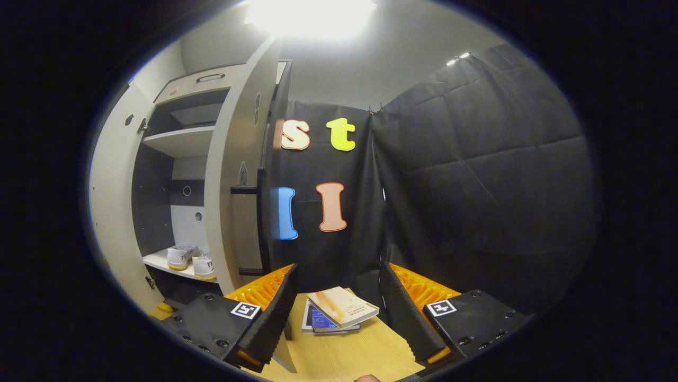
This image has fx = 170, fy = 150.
Depth reading at the spot at x=343, y=212 in millimetres? Format: JSON
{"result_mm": 1011}
Depth reading at the spot at x=333, y=130 in millimetres? Format: JSON
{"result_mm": 1089}
Depth reading at the spot at x=327, y=146 in millimetres? Format: JSON
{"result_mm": 1050}
Depth reading at the spot at x=326, y=146 in millimetres? Format: JSON
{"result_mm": 1047}
